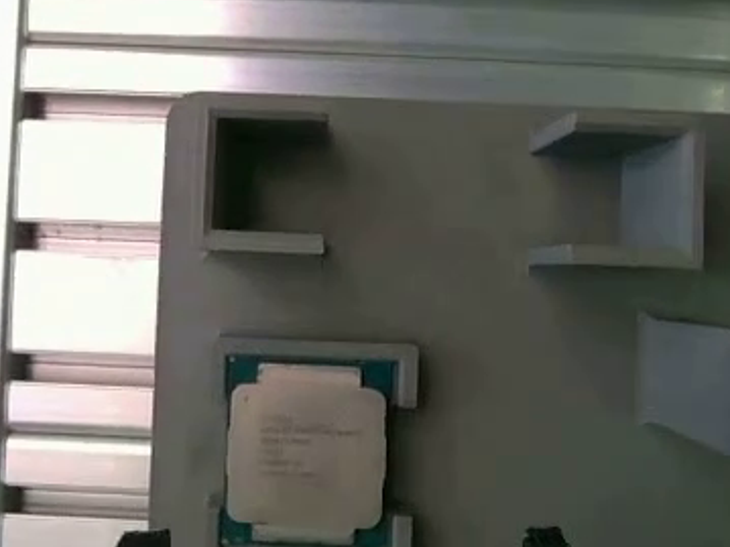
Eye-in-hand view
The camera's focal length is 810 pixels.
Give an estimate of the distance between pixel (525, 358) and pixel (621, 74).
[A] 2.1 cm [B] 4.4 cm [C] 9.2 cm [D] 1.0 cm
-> [C] 9.2 cm
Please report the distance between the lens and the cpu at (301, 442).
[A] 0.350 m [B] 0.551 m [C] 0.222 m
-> [C] 0.222 m
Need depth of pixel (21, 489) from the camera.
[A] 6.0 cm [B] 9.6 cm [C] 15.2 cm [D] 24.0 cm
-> [D] 24.0 cm
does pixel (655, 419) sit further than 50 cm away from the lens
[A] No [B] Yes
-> [A] No
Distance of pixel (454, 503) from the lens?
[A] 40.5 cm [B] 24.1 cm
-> [B] 24.1 cm
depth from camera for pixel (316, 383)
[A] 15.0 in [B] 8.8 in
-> [B] 8.8 in
